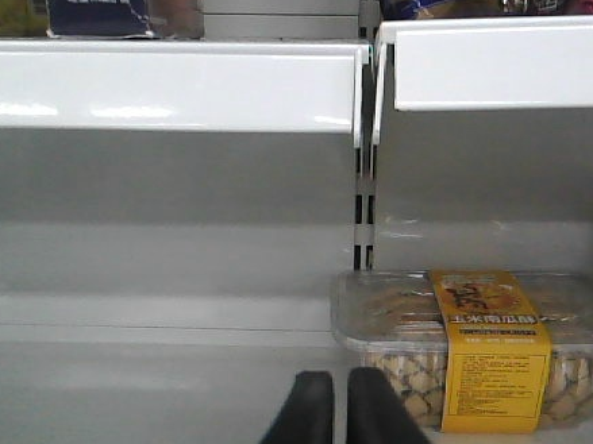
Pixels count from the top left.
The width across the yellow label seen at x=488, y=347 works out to 2.9 in.
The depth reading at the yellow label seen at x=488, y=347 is 19.1 in.
